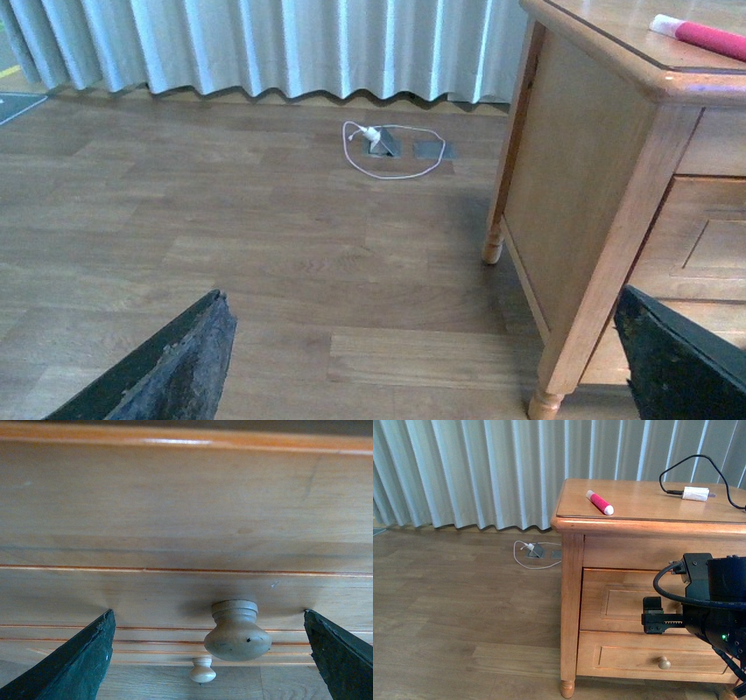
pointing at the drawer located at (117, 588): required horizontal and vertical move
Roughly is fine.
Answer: Left 32 mm; up 22 mm.
